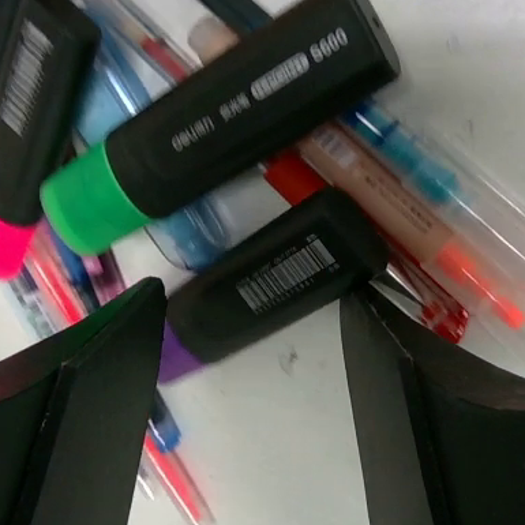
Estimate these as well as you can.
The green-capped highlighter located at <228, 124> — how far ahead of the fingertips along the approach axis? 12 mm
how much distance between gripper fingers and the purple-capped highlighter located at <276, 274> 20 mm
